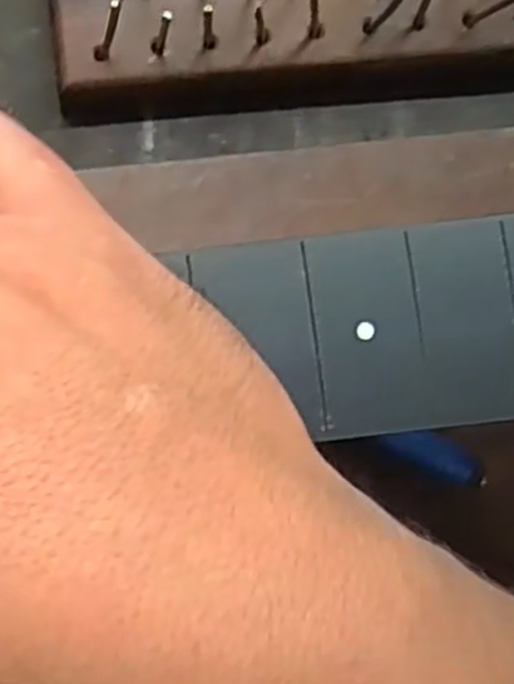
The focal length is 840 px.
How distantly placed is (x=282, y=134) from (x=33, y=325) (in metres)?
0.21

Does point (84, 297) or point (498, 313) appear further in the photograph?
point (498, 313)

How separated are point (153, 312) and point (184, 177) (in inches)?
5.96

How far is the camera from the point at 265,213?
0.30 metres

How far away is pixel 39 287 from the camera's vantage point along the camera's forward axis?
0.15 meters

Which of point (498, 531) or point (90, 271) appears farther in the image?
point (498, 531)

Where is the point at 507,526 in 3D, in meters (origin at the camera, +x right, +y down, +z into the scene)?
(0.099, 0.074, 0.334)

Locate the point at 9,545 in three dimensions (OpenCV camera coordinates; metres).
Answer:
(-0.040, 0.033, 0.132)

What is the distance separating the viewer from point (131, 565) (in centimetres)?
13.7

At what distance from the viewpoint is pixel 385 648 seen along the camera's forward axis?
0.509 feet

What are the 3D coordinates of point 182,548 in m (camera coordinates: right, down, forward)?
(-0.013, 0.036, 0.142)

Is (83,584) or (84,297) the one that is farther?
(84,297)

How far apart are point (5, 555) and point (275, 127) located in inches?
9.75

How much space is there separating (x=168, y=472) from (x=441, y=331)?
8.6cm

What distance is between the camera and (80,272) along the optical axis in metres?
0.16

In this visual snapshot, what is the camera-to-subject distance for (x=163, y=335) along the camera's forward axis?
0.533ft

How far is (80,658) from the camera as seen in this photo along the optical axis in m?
0.13

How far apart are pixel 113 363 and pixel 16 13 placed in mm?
235

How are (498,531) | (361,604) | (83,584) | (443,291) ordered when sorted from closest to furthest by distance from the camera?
(83,584), (361,604), (443,291), (498,531)

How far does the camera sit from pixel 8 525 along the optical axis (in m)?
0.13

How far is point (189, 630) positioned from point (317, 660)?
0.99 inches

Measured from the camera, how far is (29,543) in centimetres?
13.3

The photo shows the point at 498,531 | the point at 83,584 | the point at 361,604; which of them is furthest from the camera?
the point at 498,531
